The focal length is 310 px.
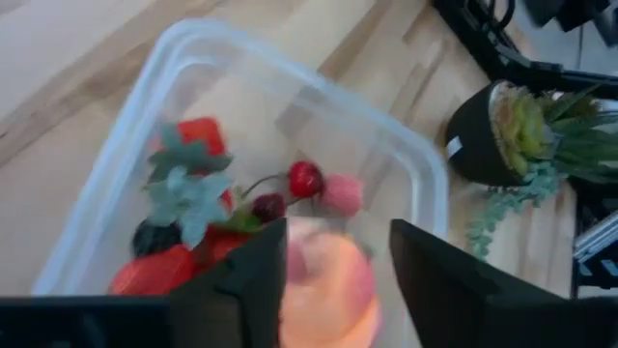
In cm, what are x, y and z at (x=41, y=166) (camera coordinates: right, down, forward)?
(-16.1, -0.6, 18.4)

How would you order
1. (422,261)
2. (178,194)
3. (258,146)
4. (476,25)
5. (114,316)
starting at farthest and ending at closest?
(476,25)
(258,146)
(178,194)
(422,261)
(114,316)

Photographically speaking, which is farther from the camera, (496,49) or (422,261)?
(496,49)

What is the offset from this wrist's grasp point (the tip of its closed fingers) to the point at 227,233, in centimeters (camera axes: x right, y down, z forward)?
(-6.1, 1.5, 8.0)

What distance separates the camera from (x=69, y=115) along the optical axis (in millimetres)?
201

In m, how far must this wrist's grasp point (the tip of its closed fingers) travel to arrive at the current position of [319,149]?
0.177

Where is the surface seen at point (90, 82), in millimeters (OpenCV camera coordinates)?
(-153, -65, 214)

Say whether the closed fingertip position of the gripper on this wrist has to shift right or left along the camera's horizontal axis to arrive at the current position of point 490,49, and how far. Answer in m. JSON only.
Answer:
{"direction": "right", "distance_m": 0.243}

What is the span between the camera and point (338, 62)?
1.066 feet

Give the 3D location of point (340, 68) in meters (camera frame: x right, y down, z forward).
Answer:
(0.030, -0.113, 0.323)

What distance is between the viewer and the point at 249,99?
0.256 metres

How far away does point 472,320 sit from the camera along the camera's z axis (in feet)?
0.202

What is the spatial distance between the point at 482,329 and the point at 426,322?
2.4 cm

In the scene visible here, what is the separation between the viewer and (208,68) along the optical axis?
9.69 inches

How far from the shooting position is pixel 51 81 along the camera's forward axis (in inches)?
7.90

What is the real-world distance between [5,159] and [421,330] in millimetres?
229

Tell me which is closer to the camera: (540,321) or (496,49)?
(540,321)

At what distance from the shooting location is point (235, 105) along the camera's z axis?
24.5cm

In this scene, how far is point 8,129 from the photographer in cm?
18.1

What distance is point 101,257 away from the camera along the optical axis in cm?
17.9

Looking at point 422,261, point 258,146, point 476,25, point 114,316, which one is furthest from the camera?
point 476,25

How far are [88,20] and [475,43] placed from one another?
0.461 meters

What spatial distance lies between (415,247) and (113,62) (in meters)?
0.247

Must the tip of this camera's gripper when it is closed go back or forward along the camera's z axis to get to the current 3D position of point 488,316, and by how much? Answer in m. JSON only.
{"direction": "back", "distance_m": 0.052}

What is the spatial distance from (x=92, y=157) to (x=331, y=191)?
0.540ft

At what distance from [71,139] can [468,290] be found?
9.18 inches

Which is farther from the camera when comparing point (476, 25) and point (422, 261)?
point (476, 25)
